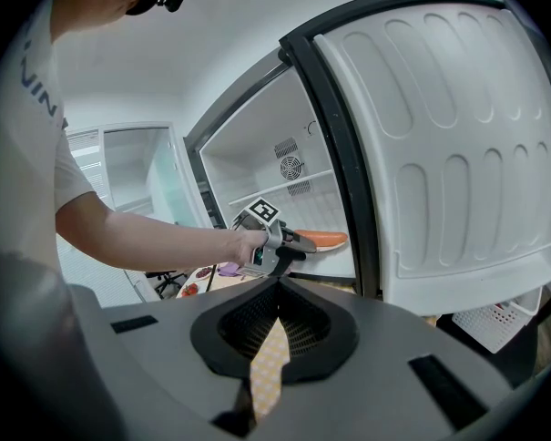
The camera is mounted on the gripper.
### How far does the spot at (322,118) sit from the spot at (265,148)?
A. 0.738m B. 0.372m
B.

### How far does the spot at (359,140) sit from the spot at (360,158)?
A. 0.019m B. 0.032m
A.

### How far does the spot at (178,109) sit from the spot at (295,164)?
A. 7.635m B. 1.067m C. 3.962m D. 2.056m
D.

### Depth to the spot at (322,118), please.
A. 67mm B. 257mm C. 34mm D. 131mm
D.

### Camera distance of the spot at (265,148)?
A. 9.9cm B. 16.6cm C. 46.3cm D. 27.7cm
C.

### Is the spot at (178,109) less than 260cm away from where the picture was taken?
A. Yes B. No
A.

